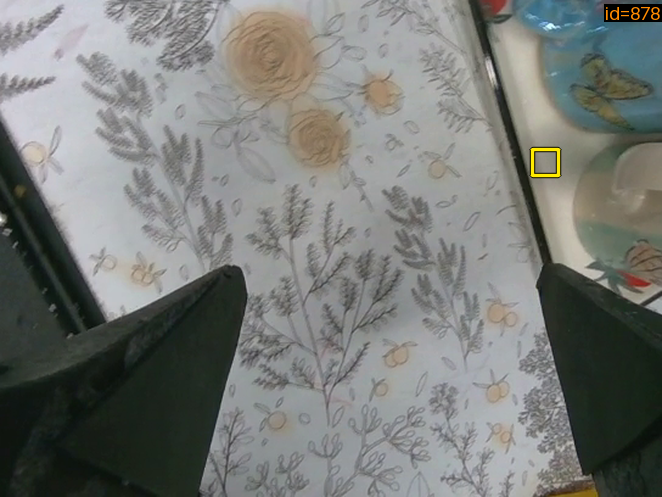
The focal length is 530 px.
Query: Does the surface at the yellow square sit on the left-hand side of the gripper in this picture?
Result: no
